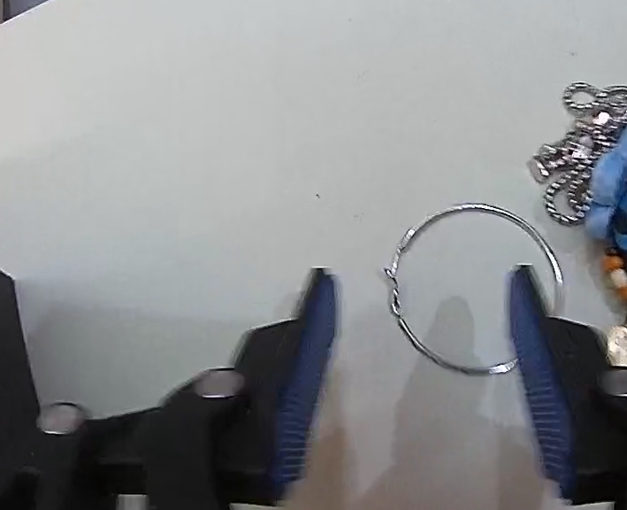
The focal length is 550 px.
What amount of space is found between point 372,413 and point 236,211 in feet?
0.23

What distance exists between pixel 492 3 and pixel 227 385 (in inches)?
6.82

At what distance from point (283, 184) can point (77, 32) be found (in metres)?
0.11

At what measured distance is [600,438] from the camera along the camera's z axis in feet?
0.22

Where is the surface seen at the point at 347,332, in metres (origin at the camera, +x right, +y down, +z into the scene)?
(0.009, 0.022, 0.150)

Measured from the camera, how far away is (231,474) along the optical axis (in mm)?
74

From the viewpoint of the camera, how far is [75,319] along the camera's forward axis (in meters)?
0.15

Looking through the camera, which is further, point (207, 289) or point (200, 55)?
point (200, 55)

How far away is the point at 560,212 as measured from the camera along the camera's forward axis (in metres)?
0.16

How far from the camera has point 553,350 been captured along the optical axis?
0.09m

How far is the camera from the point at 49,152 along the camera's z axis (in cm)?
17.3

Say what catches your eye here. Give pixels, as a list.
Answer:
- silver chain [568,162]
- thin silver hoop [477,287]

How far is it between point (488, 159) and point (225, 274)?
89 millimetres

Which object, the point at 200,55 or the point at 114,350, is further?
the point at 200,55

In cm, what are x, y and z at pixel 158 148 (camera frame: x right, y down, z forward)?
(-5.1, -3.3, 17.1)

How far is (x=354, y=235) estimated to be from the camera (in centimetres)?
16.0

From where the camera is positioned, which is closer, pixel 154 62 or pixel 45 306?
pixel 45 306

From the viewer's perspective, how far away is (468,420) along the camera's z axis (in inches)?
5.53
